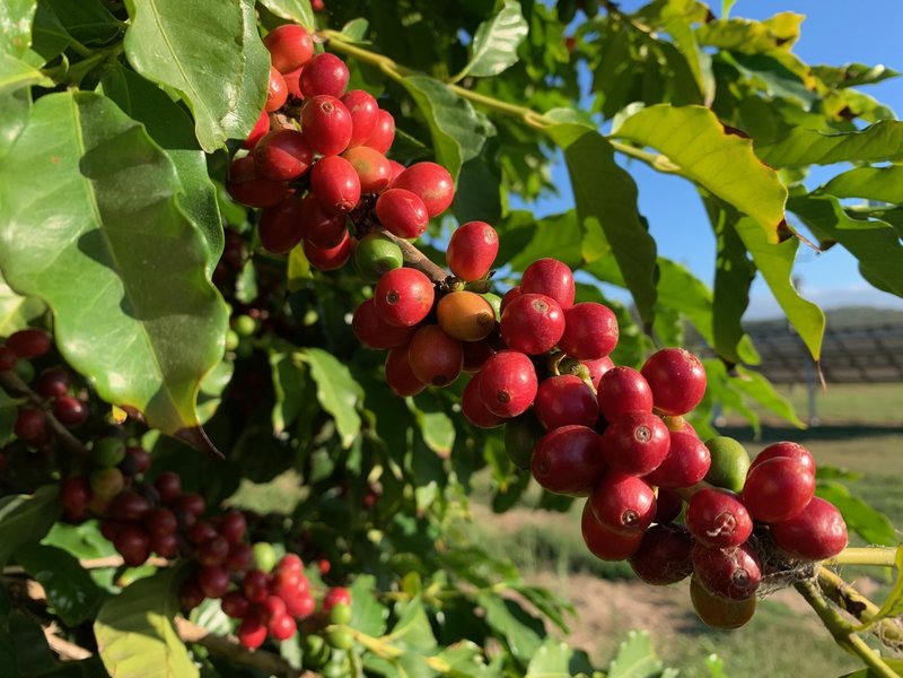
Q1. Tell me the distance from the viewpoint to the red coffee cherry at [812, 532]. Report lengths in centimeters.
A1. about 20.7 cm

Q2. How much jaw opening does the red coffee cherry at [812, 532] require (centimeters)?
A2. about 1.1 cm

